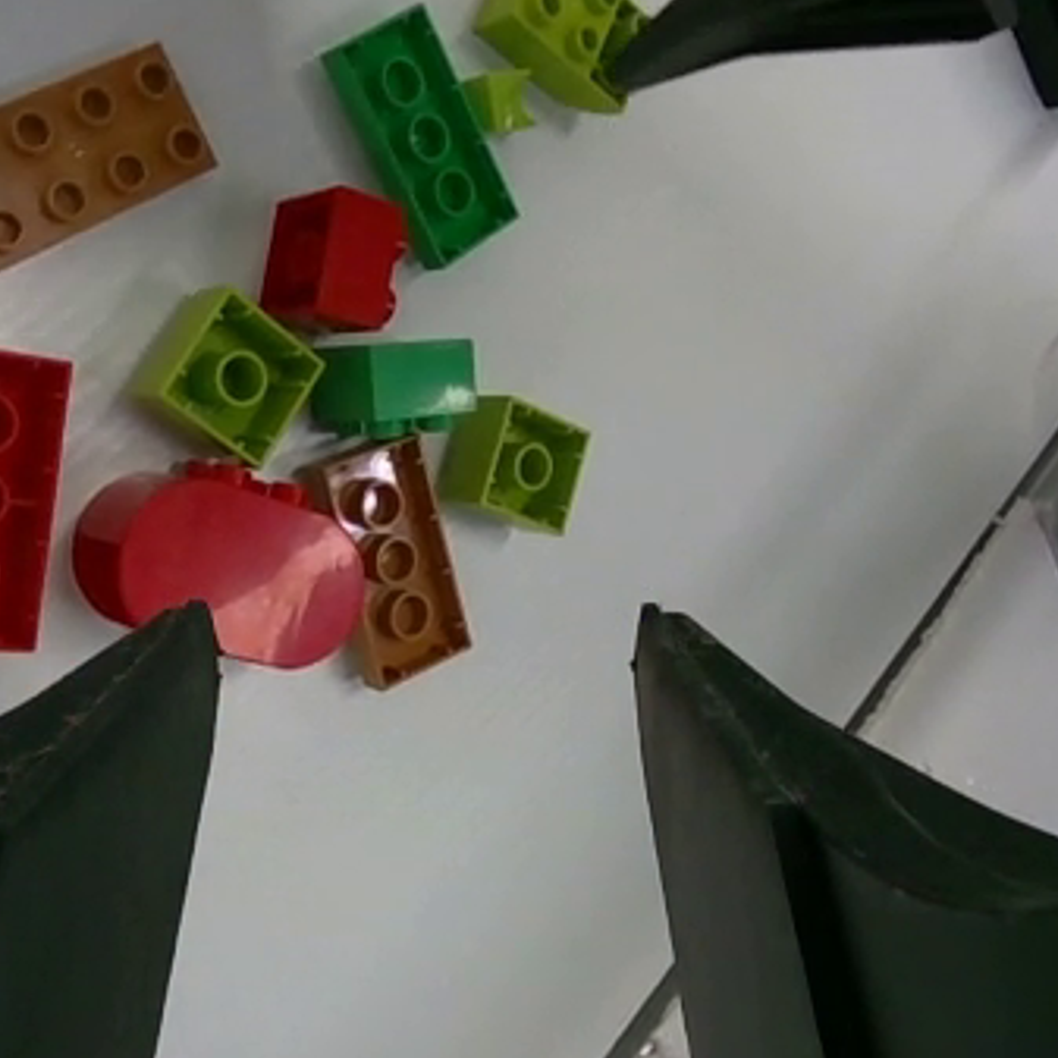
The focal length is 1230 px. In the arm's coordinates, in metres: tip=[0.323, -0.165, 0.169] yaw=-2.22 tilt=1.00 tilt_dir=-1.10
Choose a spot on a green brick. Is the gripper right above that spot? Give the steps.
Green brick: at (224, 372)
Going straight down, the gripper lands at: (42, 562)
Gap right in the image ≈ 0.041 m
Gap up in the image ≈ 0.045 m
Image right, in the arm's axes = (cos(yaw), sin(yaw)) = (cos(-2.22), sin(-2.22)) = (-0.605, -0.797)
Image up, in the arm's axes = (-sin(yaw), cos(yaw)) = (0.797, -0.605)
Move = gap right × image right + gap up × image up = 0.041 × (-0.605, -0.797) + 0.045 × (0.797, -0.605) = (0.011, -0.060) m
Target = tip + move = (0.323, -0.165) + (0.011, -0.060) = (0.334, -0.225) m
Length of the move = √(0.011² + (-0.060)²) = 0.061 m
Lined up (within 0.02 m)? 0.061 ≥ 0.02, so no
